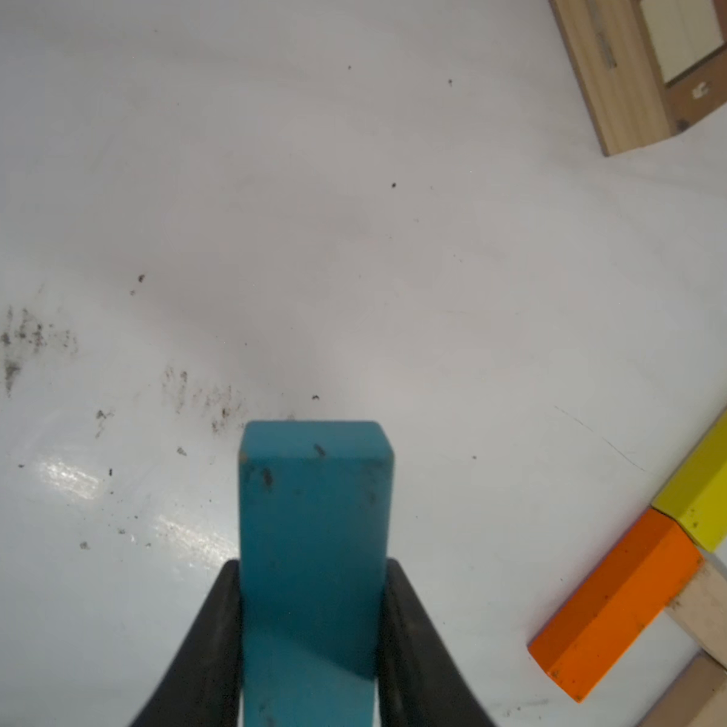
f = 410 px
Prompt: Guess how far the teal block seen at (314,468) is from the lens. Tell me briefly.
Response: 2.9 inches or so.

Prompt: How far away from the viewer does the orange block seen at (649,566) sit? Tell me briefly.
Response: 7.3 inches from the camera.

